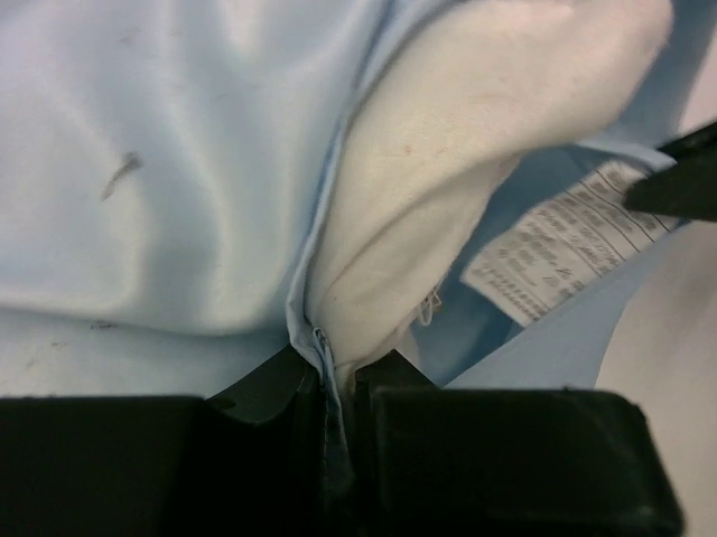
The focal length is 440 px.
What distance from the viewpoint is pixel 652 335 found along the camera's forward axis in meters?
0.243

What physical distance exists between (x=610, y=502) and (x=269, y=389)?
0.065 metres

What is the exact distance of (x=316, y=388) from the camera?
9.3cm

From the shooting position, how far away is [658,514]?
0.027 m

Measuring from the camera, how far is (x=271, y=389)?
0.082 m

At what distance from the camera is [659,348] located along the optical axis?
9.59 inches

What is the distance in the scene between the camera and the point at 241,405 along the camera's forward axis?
0.239 ft

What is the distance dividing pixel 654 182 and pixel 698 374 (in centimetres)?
17.6

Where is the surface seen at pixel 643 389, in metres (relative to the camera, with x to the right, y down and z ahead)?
(0.160, 0.066, 0.246)

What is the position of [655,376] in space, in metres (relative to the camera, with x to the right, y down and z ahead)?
(0.166, 0.058, 0.245)

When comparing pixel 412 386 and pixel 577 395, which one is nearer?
pixel 577 395

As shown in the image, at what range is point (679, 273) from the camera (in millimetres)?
240

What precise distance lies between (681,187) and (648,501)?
4.87 inches

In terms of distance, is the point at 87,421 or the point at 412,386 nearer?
the point at 87,421

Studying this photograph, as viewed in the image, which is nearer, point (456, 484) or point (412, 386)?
point (456, 484)

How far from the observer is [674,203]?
4.94 inches
